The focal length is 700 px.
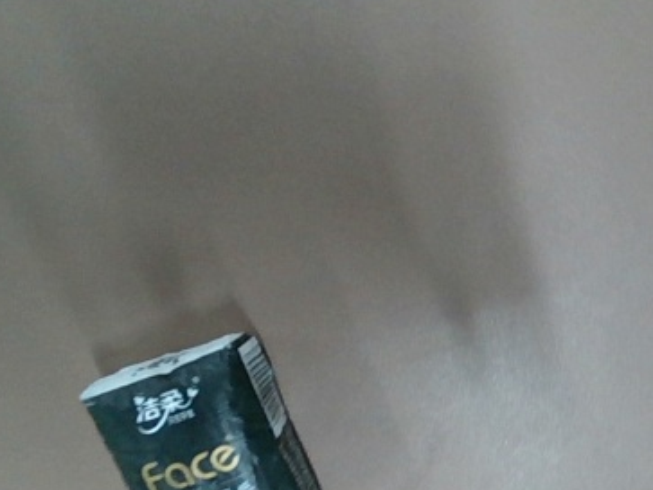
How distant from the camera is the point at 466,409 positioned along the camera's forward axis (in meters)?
0.233

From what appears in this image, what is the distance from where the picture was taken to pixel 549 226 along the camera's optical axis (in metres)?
0.225

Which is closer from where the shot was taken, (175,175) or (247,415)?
(247,415)

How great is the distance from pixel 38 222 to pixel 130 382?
64 mm

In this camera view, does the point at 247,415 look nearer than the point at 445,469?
Yes

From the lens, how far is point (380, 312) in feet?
0.764

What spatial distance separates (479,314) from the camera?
0.230 m

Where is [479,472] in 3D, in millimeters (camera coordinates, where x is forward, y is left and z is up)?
(234, -53, -80)

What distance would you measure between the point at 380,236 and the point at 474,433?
0.075 metres

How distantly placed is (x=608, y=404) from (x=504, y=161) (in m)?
0.091

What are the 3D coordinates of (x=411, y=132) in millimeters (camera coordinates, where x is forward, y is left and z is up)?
(227, -28, 36)

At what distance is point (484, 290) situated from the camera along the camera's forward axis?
22.9 centimetres

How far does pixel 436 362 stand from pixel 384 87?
0.302ft

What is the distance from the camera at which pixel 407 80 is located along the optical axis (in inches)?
8.87

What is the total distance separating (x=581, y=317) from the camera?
22.6 cm

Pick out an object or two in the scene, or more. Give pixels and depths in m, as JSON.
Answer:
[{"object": "black packet", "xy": [202, 460], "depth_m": 0.214}]

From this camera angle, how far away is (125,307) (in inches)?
9.49
